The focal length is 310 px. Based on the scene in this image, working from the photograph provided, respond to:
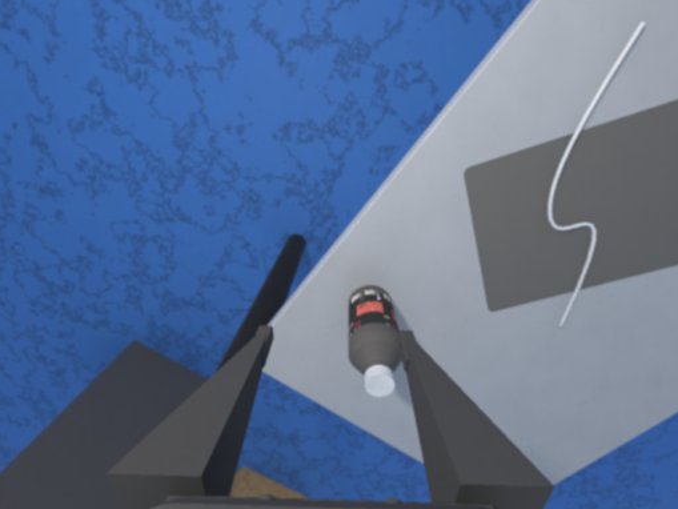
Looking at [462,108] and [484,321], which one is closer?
[462,108]

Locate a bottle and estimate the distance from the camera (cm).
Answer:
(373,339), 33.7 cm

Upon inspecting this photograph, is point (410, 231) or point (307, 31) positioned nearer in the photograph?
point (410, 231)

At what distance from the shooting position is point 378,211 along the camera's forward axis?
399 mm

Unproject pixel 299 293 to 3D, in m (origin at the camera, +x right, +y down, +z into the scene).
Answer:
(-0.058, 0.058, 0.451)

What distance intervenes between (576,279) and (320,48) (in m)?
1.123

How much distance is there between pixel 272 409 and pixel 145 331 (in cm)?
84.0

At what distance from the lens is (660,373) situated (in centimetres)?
48.8

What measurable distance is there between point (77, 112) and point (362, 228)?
4.770 ft

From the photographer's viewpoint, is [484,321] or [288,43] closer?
[484,321]

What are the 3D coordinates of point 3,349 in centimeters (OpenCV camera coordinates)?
(-186.8, 53.1, 170.9)

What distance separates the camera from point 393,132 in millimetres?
1222

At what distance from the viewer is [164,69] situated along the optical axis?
3.810 ft

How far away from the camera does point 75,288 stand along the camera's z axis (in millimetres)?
1543

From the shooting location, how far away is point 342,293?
17.64 inches

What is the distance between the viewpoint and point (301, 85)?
116.8 centimetres

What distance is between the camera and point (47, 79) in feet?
3.889

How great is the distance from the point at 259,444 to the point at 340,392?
1800mm
